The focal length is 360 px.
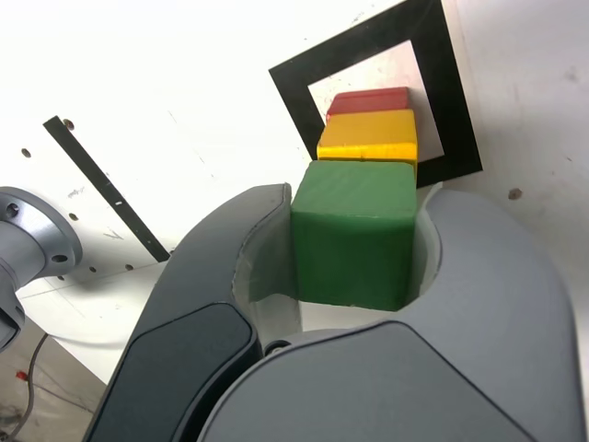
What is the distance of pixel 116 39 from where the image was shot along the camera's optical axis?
227mm

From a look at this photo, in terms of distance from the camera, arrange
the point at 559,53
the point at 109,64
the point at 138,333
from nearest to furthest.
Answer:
1. the point at 138,333
2. the point at 559,53
3. the point at 109,64

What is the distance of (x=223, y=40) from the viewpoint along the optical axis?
211 millimetres

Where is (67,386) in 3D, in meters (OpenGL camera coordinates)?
(-1.570, -1.154, -2.493)

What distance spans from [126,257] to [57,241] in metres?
0.066

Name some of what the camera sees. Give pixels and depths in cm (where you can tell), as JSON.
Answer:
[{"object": "green cube", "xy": [355, 230]}, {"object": "red cube", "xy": [370, 100], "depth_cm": 19.2}, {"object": "yellow cube", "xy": [368, 137], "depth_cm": 15.1}]

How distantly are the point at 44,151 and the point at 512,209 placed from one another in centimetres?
35.8

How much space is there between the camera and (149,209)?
307 millimetres

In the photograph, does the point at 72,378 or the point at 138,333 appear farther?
the point at 72,378

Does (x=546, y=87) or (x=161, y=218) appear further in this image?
(x=161, y=218)

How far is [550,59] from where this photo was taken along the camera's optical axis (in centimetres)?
17.8

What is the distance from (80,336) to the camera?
477mm

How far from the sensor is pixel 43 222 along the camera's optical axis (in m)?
0.334

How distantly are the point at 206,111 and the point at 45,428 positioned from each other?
3.786 m

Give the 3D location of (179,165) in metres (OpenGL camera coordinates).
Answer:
(-0.085, 0.043, -0.272)

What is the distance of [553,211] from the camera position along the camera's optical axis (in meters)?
0.222

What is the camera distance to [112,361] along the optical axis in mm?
497

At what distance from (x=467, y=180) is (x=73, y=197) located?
322 millimetres
